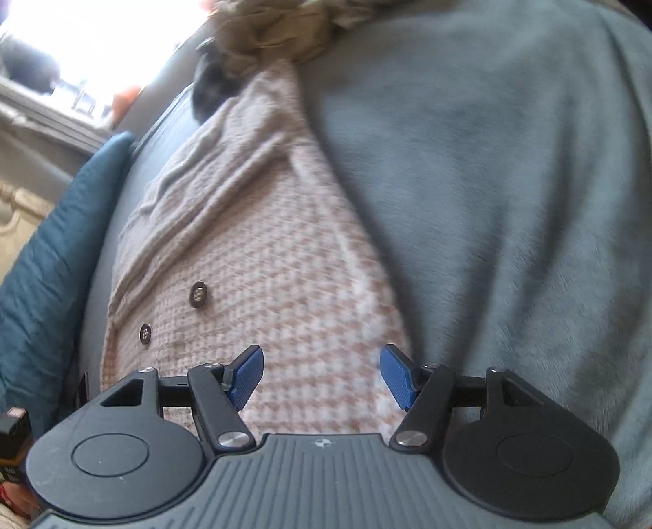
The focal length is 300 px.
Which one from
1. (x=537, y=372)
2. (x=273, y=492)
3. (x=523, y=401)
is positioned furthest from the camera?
(x=537, y=372)

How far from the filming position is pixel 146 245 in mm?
357

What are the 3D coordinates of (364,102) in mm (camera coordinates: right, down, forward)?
(40, -178, 272)

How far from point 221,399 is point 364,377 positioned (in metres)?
0.114

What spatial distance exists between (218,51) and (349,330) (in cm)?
58.8

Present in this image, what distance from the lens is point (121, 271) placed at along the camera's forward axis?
0.426m

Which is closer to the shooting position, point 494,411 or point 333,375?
point 494,411

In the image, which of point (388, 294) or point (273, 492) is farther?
point (388, 294)

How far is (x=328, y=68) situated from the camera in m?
0.341

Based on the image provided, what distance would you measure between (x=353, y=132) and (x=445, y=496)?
0.927 ft

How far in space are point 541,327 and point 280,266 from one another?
0.189 metres

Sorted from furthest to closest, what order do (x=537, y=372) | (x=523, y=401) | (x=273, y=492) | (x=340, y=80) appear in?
(x=340, y=80), (x=537, y=372), (x=523, y=401), (x=273, y=492)

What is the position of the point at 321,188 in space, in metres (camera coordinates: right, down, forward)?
(-0.003, -0.074, 0.243)

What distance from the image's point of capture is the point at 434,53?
241 millimetres

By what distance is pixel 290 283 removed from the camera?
0.762ft

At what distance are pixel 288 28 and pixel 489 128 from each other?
1.249ft

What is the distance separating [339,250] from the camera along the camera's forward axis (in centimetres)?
21.5

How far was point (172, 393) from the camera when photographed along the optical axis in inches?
3.14

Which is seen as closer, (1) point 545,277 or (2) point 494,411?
(2) point 494,411

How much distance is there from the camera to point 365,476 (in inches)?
1.88

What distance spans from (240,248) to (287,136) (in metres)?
0.116

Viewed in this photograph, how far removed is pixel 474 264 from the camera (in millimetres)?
166

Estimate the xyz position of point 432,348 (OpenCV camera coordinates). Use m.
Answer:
(0.061, 0.039, 0.165)
